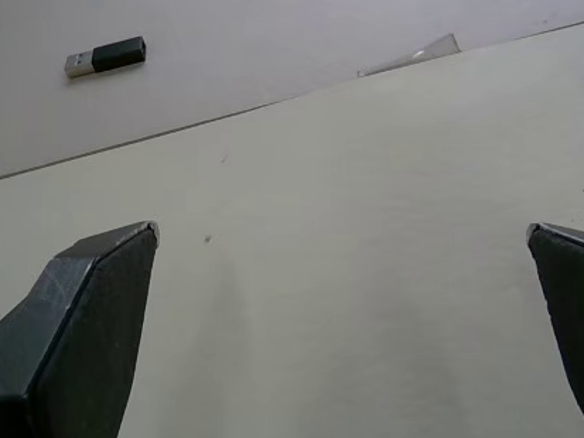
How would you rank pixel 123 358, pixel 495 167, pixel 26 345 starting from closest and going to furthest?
pixel 26 345 → pixel 123 358 → pixel 495 167

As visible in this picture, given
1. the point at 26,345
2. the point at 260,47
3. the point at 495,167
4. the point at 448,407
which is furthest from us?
the point at 260,47

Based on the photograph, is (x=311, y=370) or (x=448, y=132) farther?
(x=448, y=132)

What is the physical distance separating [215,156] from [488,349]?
9.9 cm

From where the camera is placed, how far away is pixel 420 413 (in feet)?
0.360

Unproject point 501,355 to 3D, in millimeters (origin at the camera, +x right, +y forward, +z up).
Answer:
(42, 113, -28)

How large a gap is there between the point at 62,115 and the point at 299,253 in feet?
0.399

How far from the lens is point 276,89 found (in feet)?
0.635

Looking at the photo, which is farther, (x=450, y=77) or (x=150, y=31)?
(x=150, y=31)

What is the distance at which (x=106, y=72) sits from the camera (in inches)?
8.96

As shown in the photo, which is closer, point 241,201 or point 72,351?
point 72,351

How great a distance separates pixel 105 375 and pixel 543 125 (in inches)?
5.24

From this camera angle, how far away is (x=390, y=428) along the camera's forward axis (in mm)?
109

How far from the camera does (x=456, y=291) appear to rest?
0.127 metres

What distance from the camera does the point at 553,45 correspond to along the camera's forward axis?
178 mm

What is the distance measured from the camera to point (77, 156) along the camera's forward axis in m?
0.191

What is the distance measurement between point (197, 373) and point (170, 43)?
15.6cm

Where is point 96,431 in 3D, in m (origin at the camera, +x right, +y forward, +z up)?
(-0.025, 0.072, -0.028)

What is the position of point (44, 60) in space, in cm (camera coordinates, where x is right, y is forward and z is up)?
(-10.9, 24.6, 7.0)

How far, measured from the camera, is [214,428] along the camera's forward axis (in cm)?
11.4

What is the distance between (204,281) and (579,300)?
86 mm

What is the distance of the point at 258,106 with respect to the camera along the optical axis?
0.621 ft

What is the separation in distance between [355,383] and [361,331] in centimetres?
1.3
